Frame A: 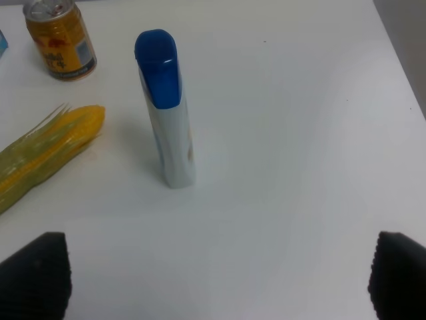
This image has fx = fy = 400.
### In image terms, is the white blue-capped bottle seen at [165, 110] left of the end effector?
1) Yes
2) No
1) Yes

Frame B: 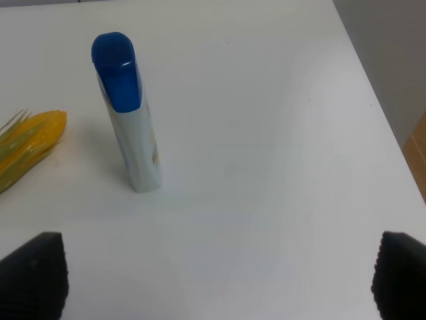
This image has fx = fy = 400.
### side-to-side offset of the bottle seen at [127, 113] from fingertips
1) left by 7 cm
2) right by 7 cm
1) left by 7 cm

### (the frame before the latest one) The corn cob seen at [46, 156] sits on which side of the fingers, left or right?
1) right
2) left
2) left

